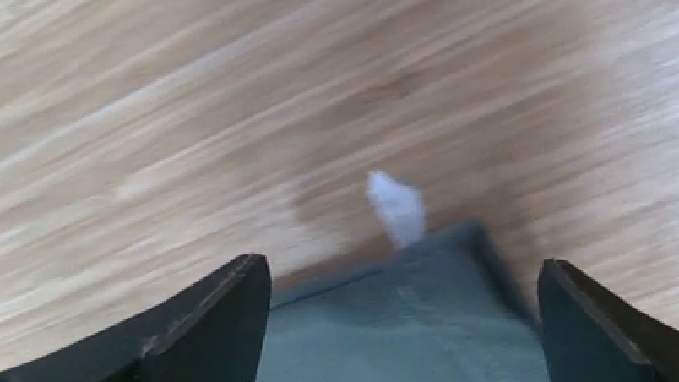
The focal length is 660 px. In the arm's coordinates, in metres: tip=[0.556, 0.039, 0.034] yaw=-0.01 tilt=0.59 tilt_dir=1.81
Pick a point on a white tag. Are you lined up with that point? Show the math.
White tag: at (396, 207)
Going straight down, the gripper lands at: (409, 250)
Gap right in the image: about -0.004 m
Gap up in the image: about 0.011 m
Image right, in the arm's axes = (cos(yaw), sin(yaw)) = (cos(-0.01), sin(-0.01)) = (1.000, -0.010)
Image up, in the arm's axes = (-sin(yaw), cos(yaw)) = (0.010, 1.000)
Move = gap right * image right + gap up * image up = -0.004 * (1.000, -0.010) + 0.011 * (0.010, 1.000) = (-0.004, 0.011) m
Target = tip + move = (0.556, 0.039) + (-0.004, 0.011) = (0.552, 0.050) m
Distance to move = sqrt((-0.004)^2 + 0.011^2) = 0.012 m
Lined up (within 0.02 m)? 0.012 < 0.02, so yes
